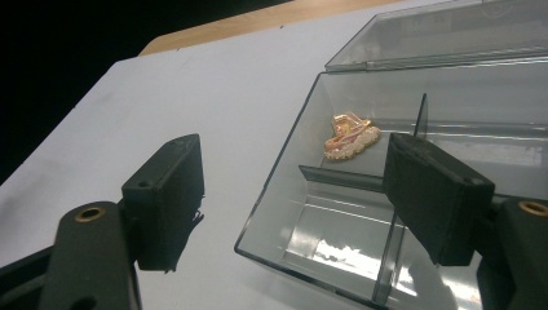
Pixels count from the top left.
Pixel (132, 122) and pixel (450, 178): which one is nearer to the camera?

Pixel (450, 178).

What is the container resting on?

A flat white surface

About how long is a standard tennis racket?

About 69 cm (27 inches)

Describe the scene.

Two gripper fingers reach toward a clear plastic box with dividers and an open lid. A small shiny ornament sits in one of its compartments. The area beyond the work surface is dark.

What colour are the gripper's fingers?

Black

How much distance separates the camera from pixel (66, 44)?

72.0cm.

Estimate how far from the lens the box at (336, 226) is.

16.5cm.

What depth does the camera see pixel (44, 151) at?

45.0cm.

